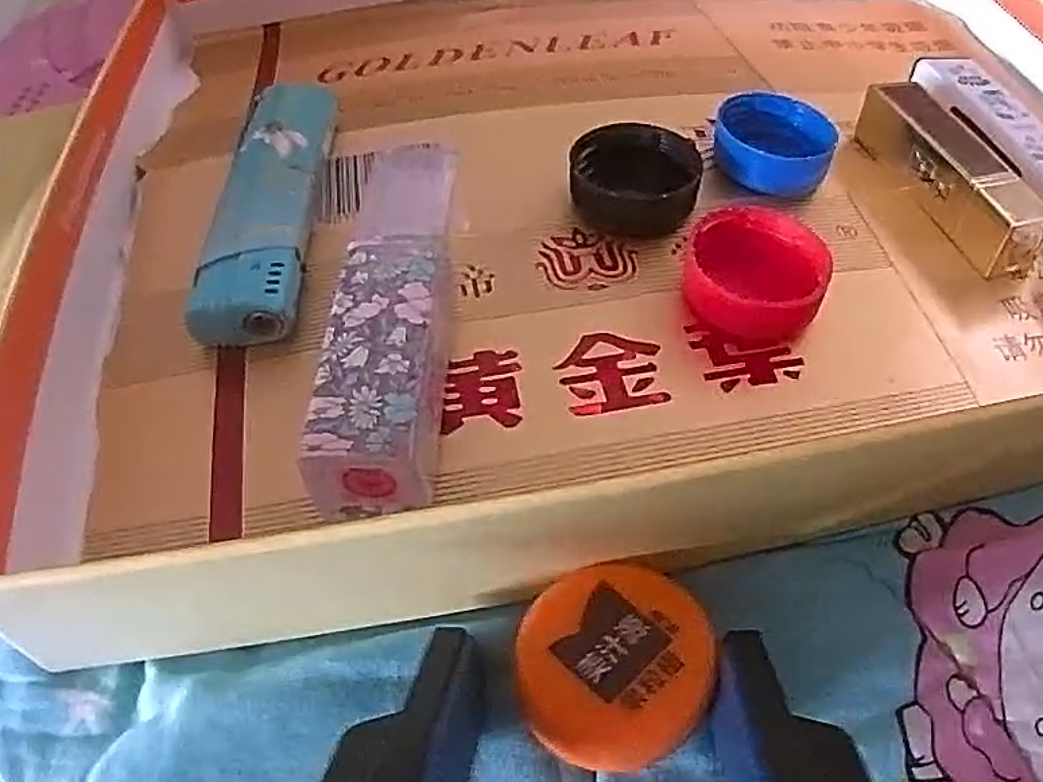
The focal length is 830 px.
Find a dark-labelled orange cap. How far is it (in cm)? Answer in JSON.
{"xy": [616, 664], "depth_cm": 11.5}
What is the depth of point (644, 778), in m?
0.12
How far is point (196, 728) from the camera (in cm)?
11.5
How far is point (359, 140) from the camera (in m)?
0.20
